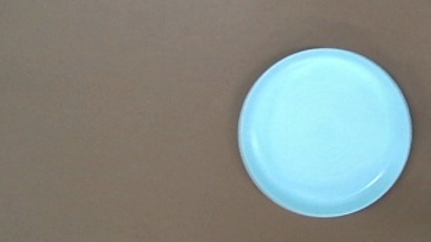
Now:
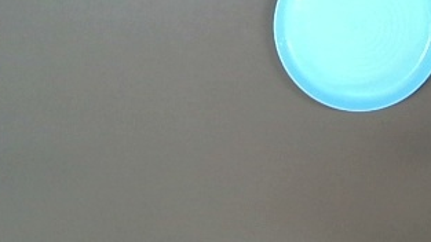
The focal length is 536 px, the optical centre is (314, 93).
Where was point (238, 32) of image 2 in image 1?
[206, 103]
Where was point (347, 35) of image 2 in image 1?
[311, 136]
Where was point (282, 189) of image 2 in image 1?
out of view
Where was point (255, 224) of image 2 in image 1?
out of view
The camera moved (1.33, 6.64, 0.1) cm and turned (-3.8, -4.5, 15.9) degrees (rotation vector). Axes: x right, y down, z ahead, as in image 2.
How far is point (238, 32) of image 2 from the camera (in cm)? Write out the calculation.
In image 1: (206, 103)
Lens distortion: small
Corrected for the turn = (206, 103) rotated by (3.8, 4.5, -15.9) degrees = (251, 91)
Disparity in y = 91 − 32 = 59 px
Pixels from centre = 91 − 93 = -2 px
Depth = (focal length × move down − pixels from centre × move ahead) / disparity = (536 × 6.64 − (-2) × 0.1) / 59 = (3559.04 − (-0.2)) / 59 = 3559.24 / 59 = 60.3 cm
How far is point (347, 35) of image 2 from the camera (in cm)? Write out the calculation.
In image 1: (311, 136)
Lens distortion: small
Corrected for the turn = (311, 136) rotated by (3.8, 4.5, -15.9) degrees = (360, 94)
Disparity in y = 94 − 35 = 59 px
Pixels from centre = 94 − 93 = 1 px
Depth = (focal length × move down − pixels from centre × move ahead) / disparity = (536 × 6.64 − 1 × 0.1) / 59 = (3559.04 − 0.1) / 59 = 3558.94 / 59 = 60.3 cm
